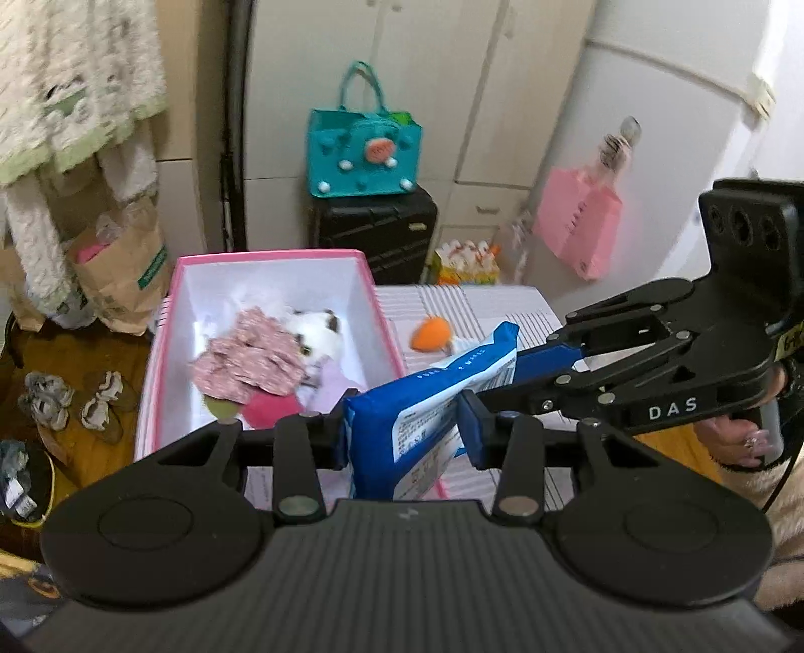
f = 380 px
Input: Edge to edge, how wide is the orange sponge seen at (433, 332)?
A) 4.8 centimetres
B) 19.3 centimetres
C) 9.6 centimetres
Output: A
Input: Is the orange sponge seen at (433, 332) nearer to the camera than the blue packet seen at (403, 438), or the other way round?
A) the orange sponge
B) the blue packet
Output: B
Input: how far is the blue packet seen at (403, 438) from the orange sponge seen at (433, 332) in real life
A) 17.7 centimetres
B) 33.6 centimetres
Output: B
